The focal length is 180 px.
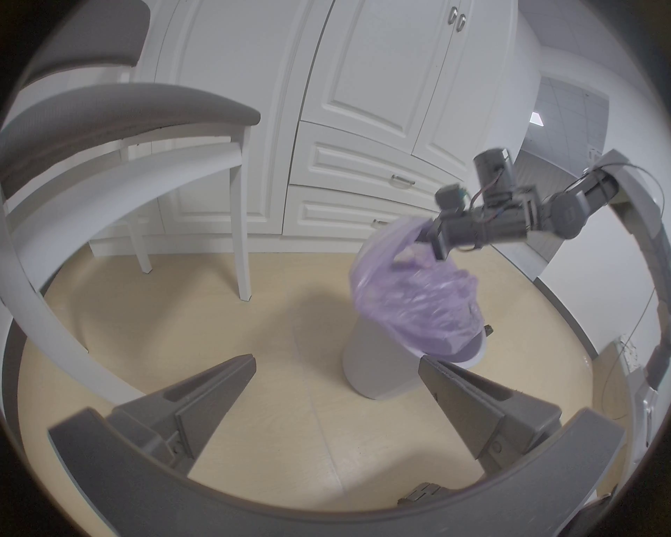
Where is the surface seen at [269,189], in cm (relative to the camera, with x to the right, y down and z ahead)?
(-19.8, -23.7, 49.8)

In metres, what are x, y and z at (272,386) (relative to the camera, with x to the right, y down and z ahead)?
(-0.130, 0.244, 0.325)

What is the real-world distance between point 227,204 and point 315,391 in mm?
554

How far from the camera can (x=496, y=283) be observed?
3.330 ft

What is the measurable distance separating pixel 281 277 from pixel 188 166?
45.8 centimetres

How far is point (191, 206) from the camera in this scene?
17.22 inches

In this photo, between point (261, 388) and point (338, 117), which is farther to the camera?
point (338, 117)

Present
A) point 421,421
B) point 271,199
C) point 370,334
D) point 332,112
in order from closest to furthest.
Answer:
point 370,334, point 421,421, point 332,112, point 271,199

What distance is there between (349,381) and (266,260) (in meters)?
0.47

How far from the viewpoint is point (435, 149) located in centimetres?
55.7

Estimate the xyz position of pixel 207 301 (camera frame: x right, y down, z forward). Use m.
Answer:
(-0.352, 0.091, 0.429)

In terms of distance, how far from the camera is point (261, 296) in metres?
0.50

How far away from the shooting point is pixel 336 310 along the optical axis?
0.53 metres

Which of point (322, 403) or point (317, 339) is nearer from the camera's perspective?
point (322, 403)

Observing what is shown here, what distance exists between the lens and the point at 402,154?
53.5cm

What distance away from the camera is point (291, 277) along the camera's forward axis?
23.20 inches

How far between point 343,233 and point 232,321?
0.49 meters

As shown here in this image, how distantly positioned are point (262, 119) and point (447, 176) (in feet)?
2.38

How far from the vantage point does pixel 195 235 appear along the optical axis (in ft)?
1.66

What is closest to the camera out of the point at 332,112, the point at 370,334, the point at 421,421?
the point at 370,334

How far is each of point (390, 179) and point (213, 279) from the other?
2.218 feet

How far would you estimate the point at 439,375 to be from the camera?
6.7 centimetres

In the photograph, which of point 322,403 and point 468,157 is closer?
point 322,403
